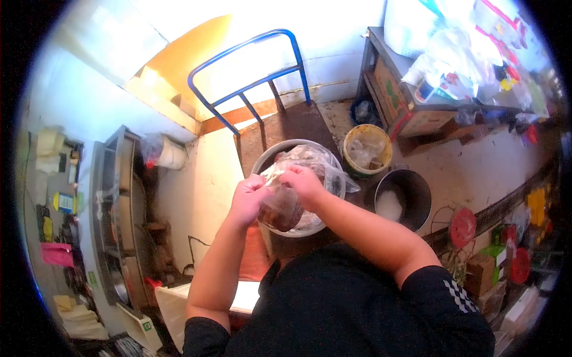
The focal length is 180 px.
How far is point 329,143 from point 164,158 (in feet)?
4.89

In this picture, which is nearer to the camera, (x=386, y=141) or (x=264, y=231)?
(x=386, y=141)

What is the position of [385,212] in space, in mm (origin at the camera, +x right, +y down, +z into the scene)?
(719, 287, 1329)

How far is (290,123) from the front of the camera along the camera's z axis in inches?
50.07

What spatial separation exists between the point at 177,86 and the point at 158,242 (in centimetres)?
192.4

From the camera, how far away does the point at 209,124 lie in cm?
173.3

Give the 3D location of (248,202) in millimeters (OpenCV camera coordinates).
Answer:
(-91, 48, 343)

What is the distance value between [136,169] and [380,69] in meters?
2.19

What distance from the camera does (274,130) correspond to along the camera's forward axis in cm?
126.0

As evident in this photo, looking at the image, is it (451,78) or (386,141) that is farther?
(386,141)

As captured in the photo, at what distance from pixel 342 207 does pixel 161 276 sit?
72.98 inches

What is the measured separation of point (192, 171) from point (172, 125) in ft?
1.61

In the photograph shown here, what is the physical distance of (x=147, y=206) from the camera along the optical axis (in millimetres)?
1389

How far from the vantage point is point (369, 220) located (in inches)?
12.83

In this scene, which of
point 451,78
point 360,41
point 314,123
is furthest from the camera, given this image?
point 314,123

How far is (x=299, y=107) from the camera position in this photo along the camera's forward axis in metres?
1.26

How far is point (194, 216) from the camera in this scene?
1.55m

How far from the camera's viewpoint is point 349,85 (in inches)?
52.19

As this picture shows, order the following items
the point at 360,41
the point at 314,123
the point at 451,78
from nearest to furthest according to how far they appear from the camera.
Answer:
the point at 451,78, the point at 360,41, the point at 314,123

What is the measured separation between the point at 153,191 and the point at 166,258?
690 mm

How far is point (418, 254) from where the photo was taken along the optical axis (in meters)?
0.26

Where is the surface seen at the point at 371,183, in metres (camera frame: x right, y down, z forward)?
(0.570, 0.049, 1.297)
